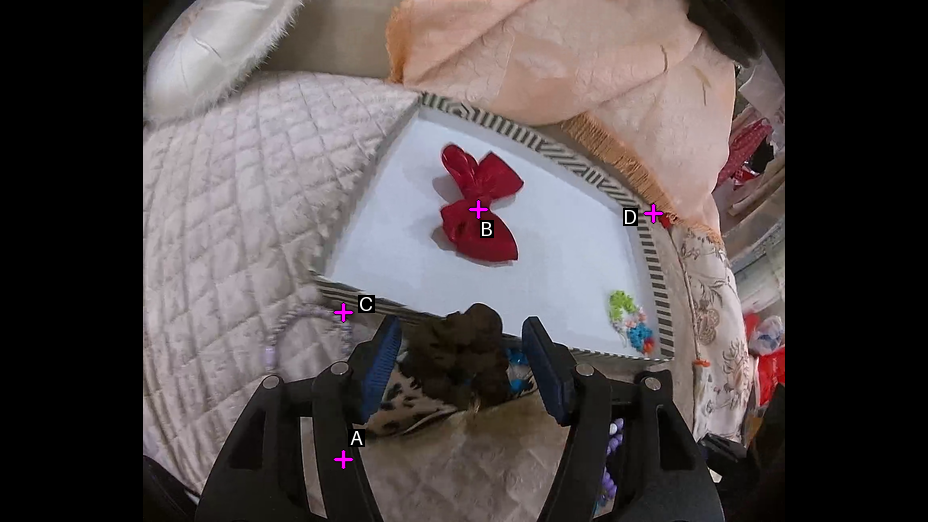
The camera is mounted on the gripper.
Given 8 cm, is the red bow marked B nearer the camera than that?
no
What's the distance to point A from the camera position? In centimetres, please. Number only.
4.0
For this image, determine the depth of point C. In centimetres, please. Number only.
13.6
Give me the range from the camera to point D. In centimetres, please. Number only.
42.9
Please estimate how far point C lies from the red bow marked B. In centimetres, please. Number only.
12.1
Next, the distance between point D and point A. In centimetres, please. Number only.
62.8
